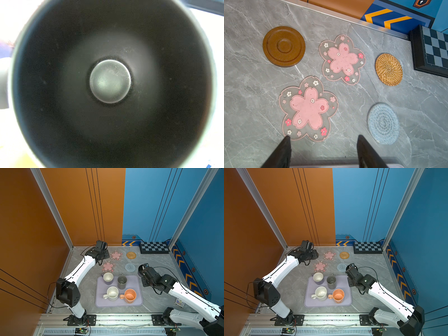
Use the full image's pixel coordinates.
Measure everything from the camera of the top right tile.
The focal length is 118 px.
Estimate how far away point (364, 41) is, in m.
0.403
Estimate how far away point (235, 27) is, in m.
0.306
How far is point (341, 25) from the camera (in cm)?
39.4
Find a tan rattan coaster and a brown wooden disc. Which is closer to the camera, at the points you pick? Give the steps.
Tan rattan coaster: pixel (389, 69), depth ~ 39.5 cm
Brown wooden disc: pixel (283, 46), depth ~ 32.0 cm
Compare the depths: 32.0 < 39.5
Closer: brown wooden disc
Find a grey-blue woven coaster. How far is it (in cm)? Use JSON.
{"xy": [383, 123], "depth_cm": 34.3}
